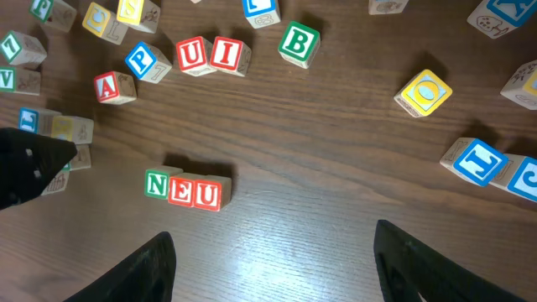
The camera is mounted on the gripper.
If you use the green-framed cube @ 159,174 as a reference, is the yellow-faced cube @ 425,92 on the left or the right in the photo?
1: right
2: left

1

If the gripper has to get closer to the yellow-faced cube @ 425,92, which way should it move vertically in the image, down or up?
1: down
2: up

2

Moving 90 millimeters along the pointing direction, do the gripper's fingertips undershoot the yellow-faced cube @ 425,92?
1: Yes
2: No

1

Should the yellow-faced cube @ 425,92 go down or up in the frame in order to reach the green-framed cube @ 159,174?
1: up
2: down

2

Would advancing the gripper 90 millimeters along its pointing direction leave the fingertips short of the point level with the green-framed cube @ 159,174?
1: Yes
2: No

1

